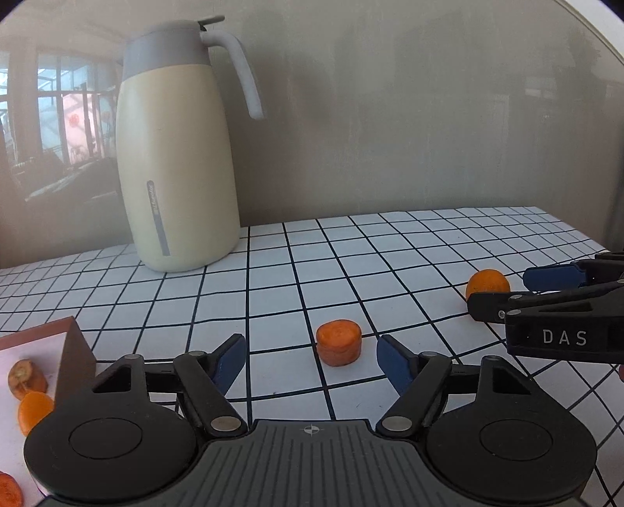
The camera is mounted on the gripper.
farther item, the checked cloth vs the carrot chunk = checked cloth
the carrot chunk breadth (meters) = 0.028
the cream jug or the brown-rimmed tray in front = brown-rimmed tray
